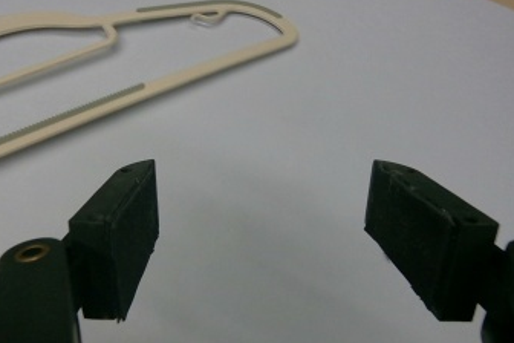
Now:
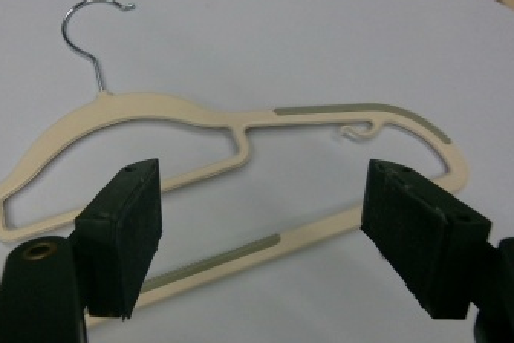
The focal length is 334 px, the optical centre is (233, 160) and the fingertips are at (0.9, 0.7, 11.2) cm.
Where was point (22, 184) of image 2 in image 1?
out of view
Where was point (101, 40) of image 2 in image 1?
out of view
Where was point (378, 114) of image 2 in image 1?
[222, 5]
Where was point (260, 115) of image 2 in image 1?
[126, 14]
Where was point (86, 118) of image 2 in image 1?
out of view
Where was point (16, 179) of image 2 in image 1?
out of view
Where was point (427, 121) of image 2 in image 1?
[262, 7]
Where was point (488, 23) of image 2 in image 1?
out of view
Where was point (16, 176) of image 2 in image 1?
out of view
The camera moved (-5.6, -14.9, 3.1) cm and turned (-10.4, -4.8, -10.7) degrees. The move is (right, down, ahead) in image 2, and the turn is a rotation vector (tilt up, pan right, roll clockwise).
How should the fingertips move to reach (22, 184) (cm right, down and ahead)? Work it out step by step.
Match in image 1: out of view, so can't triangulate
Estimated depth: about 19.7 cm
Right of the camera: about -12.6 cm
Down from the camera: about 1.4 cm
Offset = (right, down, depth) - fingertips = (-12.6, 1.4, 19.7) - (0.9, 0.7, 11.2) = (-13.5, 0.7, 8.5) cm
Is that point where the fingertips would close? no
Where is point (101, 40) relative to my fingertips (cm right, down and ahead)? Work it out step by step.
Match in image 1: out of view, so can't triangulate
Estimated depth: about 23.0 cm
Right of the camera = (x - centre x) * depth / focal length = (101 - 233) * 23.0 / 334 = -9.1 cm
Down from the camera = (y - centre y) * depth / focal length = (40 - 160) * 23.0 / 334 = -8.3 cm
Offset = (right, down, depth) - fingertips = (-9.1, -8.3, 23.0) - (0.9, 0.7, 11.2) = (-10.0, -9.0, 11.8) cm
Is that point where the fingertips would close? no
